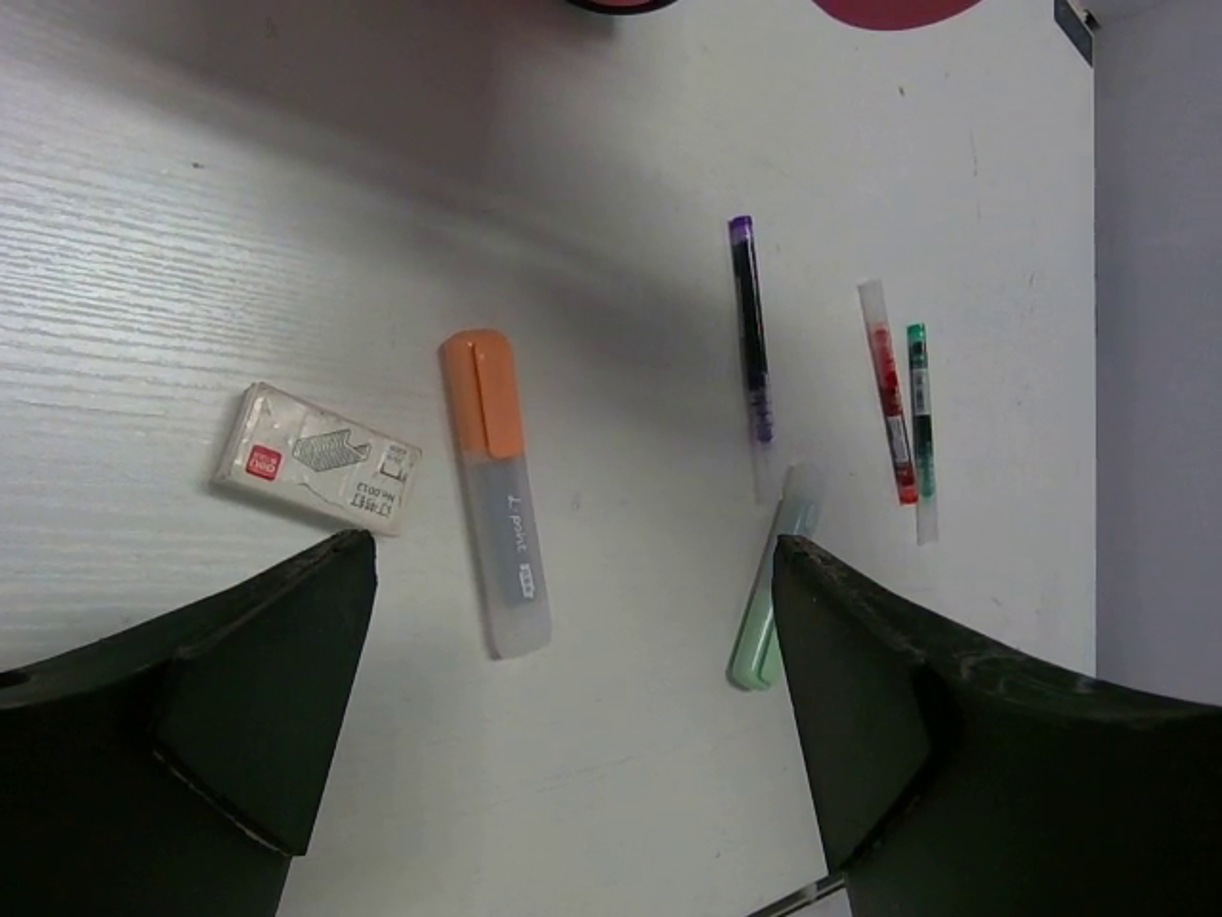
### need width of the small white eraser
1.1 inches.

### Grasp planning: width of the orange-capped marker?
0.9 inches.

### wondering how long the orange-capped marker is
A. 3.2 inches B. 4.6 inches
B.

